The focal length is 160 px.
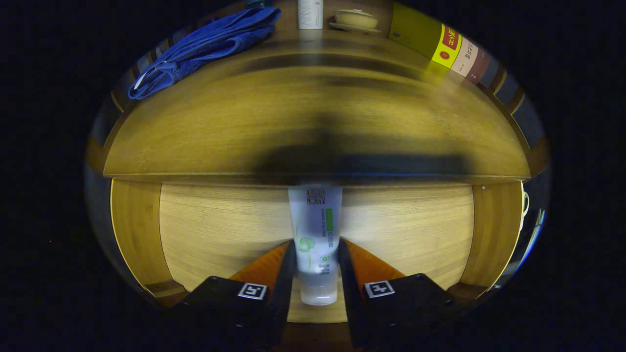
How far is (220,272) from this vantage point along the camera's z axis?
0.447 ft

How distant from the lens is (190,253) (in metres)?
0.13

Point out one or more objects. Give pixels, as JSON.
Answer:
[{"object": "book", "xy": [440, 44]}, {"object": "white bottle", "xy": [310, 13]}, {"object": "lidded dish", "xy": [355, 20]}, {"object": "tube", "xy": [315, 234]}, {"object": "drawer", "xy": [219, 230]}, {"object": "countertop", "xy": [195, 132]}]

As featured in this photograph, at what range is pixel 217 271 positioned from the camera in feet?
0.45
